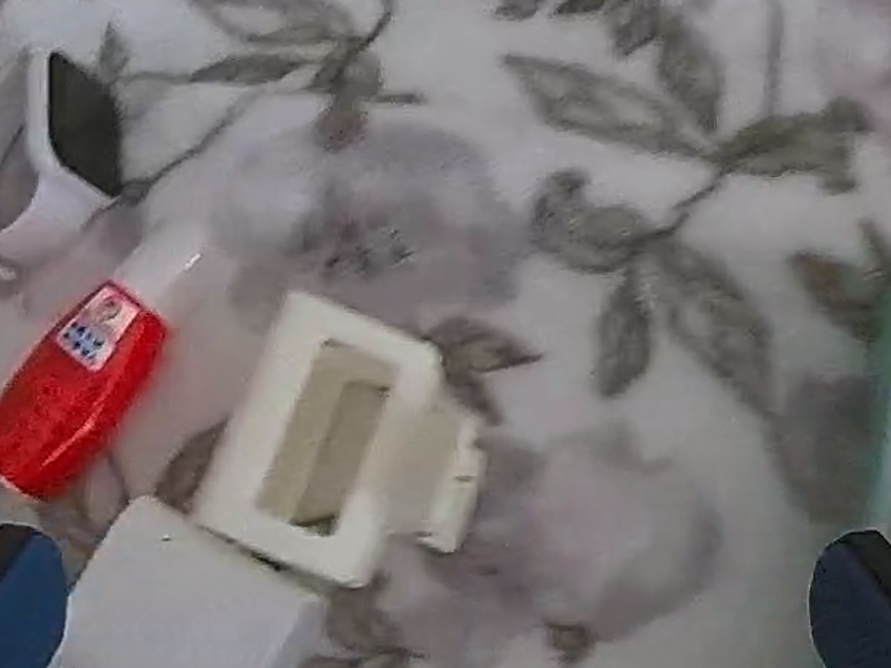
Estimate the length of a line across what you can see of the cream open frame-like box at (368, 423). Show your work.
True size: about 5.2 cm
Opposite edges: (299, 573), (410, 335)
Apparent size = sqrt((410 - 299)^2 + (573 - 335)^2) = 263 px
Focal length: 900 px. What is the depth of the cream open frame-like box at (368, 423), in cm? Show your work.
Distance = focal length * true size / apparent size = 900 * 5.2 / 263 = 17.8 cm
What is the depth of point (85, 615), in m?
0.16
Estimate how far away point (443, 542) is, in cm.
18.4
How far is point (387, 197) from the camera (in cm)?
21.7
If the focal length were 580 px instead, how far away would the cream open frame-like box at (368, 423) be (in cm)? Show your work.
Distance = focal length * true size / apparent size = 580 * 5.2 / 263 = 11.5 cm
